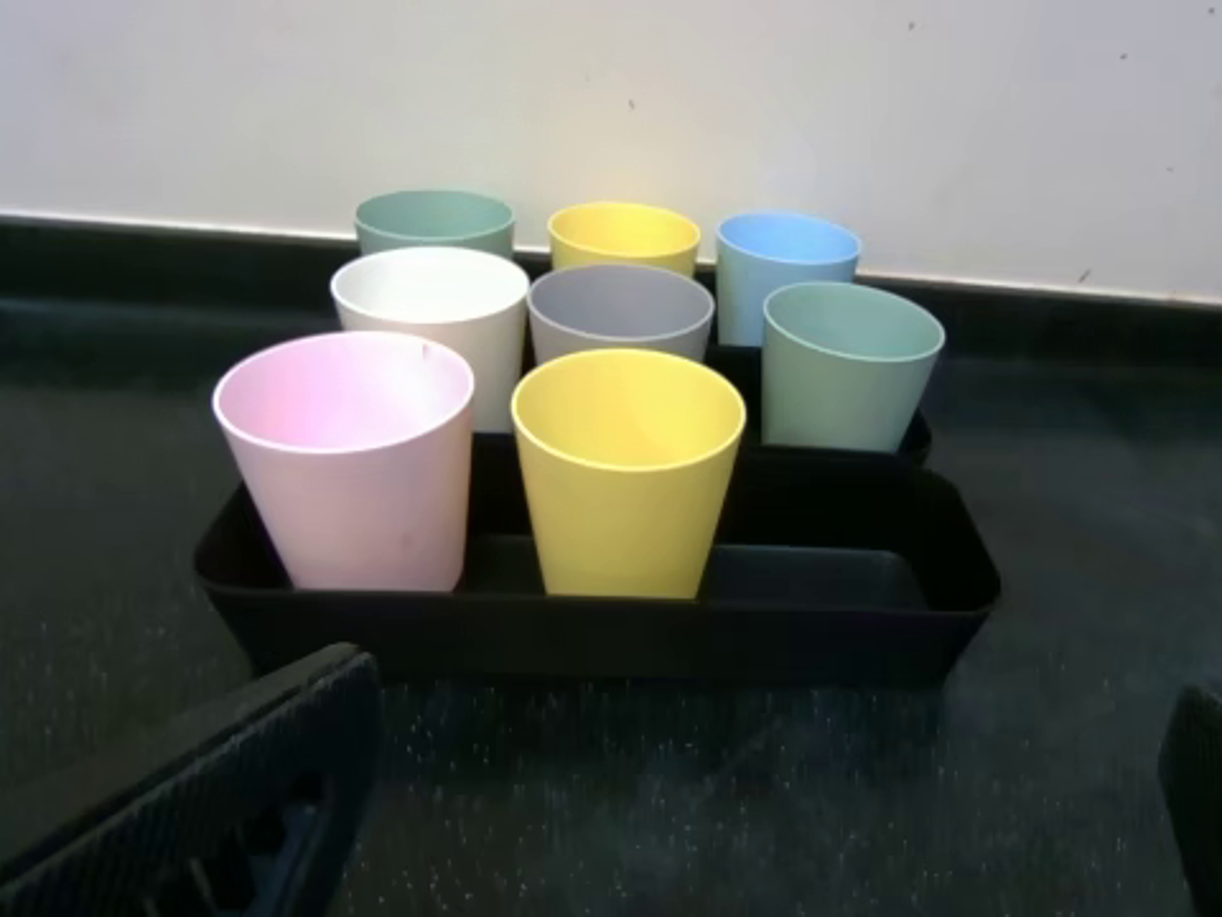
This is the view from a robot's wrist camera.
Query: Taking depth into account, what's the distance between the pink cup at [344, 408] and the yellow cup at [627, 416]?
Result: about 10.2 centimeters
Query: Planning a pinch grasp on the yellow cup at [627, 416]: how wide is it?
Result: about 6.4 centimeters
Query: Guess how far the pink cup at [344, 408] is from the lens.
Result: about 29.7 centimeters
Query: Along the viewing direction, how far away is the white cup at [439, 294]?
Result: about 36.3 centimeters
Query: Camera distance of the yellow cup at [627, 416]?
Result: about 30.3 centimeters
